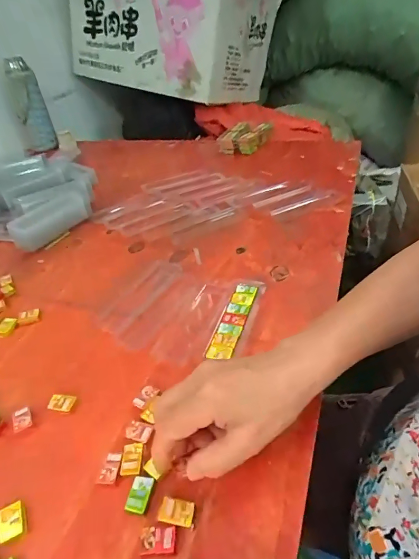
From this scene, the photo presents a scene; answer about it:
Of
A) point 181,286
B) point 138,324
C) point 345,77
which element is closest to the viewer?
point 138,324

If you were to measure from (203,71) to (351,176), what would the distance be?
0.492 m

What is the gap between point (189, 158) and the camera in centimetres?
95.2

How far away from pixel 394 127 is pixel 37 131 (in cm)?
118.7

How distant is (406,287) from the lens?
32.5 cm

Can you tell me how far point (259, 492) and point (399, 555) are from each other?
106 millimetres

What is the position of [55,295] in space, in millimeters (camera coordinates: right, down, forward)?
(-210, 21, 497)

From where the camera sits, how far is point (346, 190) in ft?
2.045

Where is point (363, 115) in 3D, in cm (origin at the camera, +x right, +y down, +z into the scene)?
(54.3, -57.4, 128.4)

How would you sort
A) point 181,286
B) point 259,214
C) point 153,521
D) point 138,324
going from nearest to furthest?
point 153,521
point 138,324
point 181,286
point 259,214

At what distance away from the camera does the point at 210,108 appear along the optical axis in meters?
1.021

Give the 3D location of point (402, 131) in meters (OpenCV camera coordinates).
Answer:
(0.704, -0.538, 1.328)

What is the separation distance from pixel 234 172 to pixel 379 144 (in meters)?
0.876

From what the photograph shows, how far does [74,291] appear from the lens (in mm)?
496

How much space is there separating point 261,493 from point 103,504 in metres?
0.124

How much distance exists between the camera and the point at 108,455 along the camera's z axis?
31.0cm

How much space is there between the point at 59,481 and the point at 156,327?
18.1 cm

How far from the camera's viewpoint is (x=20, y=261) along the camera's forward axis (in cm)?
57.8

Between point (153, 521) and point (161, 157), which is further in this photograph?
point (161, 157)

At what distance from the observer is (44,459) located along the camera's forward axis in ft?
1.050

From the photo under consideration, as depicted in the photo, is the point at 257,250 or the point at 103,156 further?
the point at 103,156

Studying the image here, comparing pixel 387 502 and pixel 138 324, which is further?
pixel 138 324

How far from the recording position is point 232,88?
1.049 meters
